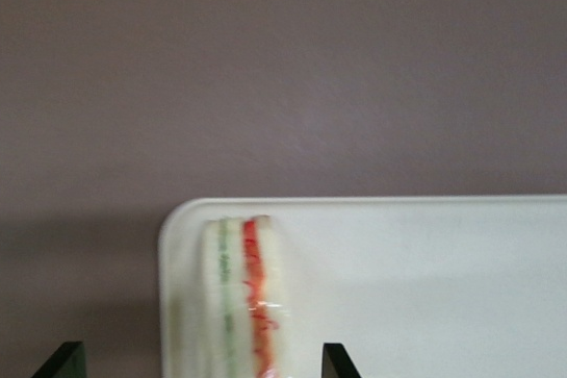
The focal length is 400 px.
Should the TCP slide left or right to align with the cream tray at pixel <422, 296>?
Right
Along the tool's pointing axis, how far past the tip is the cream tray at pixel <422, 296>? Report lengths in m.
0.147 meters
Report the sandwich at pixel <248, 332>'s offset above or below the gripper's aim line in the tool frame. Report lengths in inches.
Down 0.9 inches
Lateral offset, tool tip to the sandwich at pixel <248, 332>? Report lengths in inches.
Right 0.7 inches
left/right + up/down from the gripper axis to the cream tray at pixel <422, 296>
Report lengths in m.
Right 0.159 meters, down 0.033 meters
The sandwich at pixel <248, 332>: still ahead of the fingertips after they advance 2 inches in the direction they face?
Yes
